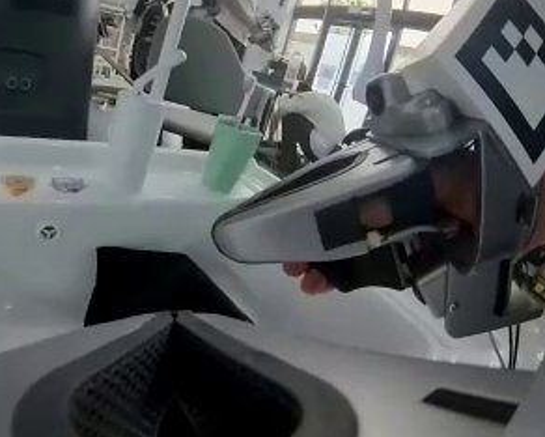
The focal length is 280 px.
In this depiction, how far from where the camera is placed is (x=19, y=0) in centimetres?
24.9

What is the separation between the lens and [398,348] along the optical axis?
0.937ft

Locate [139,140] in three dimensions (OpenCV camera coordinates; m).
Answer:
(-0.134, -0.079, 0.259)

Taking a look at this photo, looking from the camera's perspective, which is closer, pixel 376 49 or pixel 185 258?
pixel 376 49

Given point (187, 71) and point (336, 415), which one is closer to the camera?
point (336, 415)

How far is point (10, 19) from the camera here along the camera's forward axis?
254mm

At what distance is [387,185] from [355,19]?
5.864 m

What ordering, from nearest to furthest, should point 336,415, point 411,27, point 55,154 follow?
point 336,415
point 55,154
point 411,27

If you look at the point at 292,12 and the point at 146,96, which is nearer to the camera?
the point at 146,96

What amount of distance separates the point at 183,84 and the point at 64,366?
864 mm

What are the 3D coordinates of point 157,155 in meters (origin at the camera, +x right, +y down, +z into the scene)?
(-0.157, -0.087, 0.365)

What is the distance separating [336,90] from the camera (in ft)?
16.690

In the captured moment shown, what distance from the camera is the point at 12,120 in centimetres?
34.4

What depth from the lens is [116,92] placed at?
3.300 feet

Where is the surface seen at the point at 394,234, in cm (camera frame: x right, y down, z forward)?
(5.2, 0.7, 12.5)

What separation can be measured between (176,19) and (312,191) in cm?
23.3

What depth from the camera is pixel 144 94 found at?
0.819 ft

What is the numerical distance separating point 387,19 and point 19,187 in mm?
396

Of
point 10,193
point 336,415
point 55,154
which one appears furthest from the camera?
point 55,154

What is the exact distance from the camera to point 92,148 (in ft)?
0.949

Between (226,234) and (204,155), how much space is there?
0.307 metres

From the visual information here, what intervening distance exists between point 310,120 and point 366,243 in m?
2.363

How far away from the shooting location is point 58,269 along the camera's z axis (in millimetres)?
244
